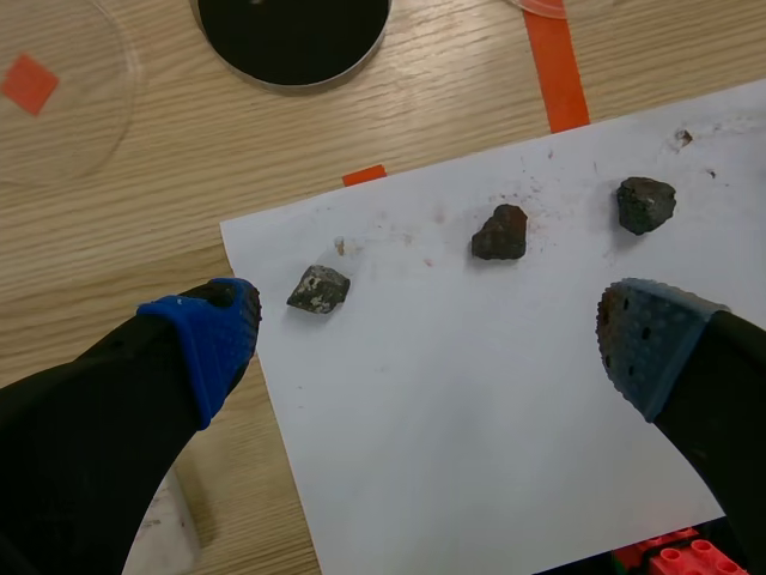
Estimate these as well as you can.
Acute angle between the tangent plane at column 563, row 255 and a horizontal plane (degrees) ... 0°
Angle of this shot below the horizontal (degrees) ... 86°
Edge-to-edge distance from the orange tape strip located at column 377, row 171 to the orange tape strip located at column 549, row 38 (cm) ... 8.1 cm
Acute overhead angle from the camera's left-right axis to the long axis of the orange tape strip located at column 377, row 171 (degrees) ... 19°
